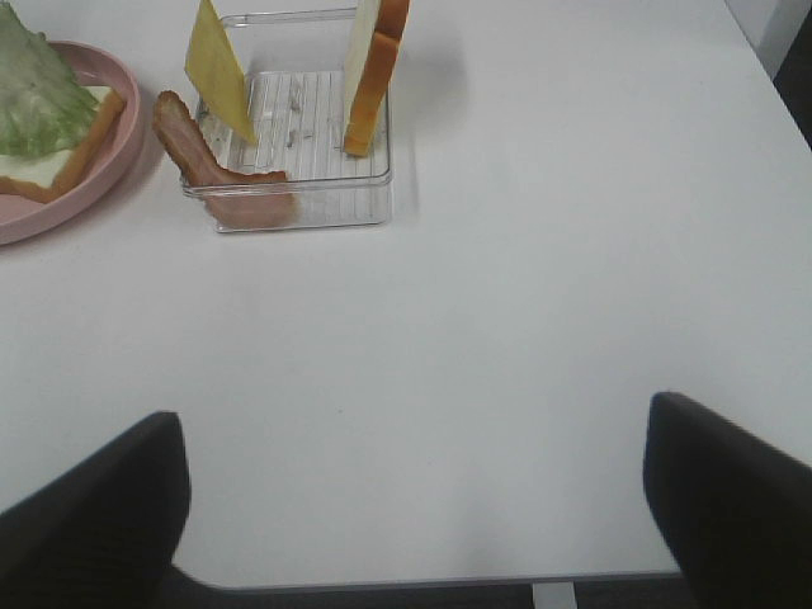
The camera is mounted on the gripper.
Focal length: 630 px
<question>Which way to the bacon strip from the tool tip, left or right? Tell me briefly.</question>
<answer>Left, I think.</answer>
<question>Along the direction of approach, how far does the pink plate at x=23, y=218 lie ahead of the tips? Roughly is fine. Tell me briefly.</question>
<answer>Estimated 31 centimeters.</answer>
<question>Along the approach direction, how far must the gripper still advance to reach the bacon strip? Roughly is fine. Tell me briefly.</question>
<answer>30 centimeters ahead.</answer>
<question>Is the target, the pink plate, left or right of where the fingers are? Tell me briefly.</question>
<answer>left</answer>
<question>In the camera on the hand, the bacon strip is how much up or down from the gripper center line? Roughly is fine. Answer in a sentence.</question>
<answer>Jog 2 centimeters up.</answer>
